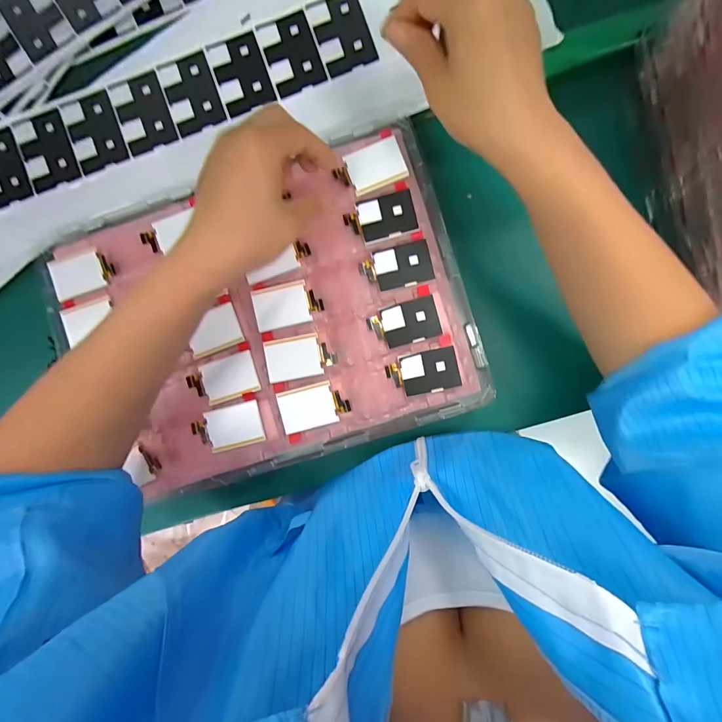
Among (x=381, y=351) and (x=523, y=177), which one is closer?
(x=523, y=177)

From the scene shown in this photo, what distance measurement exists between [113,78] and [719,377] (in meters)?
0.511

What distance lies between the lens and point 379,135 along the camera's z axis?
1.013 feet

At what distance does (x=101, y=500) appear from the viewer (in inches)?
8.57

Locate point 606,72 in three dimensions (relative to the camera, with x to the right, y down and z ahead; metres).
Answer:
(0.212, -0.249, 0.319)

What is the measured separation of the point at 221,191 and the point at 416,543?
0.235 meters

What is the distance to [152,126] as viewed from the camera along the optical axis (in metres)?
0.327

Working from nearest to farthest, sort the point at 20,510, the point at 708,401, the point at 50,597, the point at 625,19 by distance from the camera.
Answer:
1. the point at 50,597
2. the point at 20,510
3. the point at 708,401
4. the point at 625,19

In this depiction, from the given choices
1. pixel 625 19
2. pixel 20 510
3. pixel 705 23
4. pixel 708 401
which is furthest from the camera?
pixel 625 19

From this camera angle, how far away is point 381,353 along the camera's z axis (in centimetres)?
30.8

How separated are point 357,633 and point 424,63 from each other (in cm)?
31.0

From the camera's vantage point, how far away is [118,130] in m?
0.327

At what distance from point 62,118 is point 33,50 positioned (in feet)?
0.196

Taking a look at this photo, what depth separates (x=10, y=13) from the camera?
1.038 feet

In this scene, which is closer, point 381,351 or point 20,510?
point 20,510

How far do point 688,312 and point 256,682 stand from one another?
12.45 inches

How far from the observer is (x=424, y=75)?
234mm

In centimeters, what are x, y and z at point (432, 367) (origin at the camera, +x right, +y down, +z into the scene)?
(5.8, 0.5, 30.4)

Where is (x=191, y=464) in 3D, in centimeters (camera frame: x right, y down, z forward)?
(-14.5, 8.9, 31.7)

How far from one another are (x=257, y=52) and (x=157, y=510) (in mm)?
454

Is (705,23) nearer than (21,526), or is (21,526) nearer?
(21,526)

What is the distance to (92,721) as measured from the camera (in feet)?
0.422

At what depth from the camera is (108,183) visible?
32.1cm
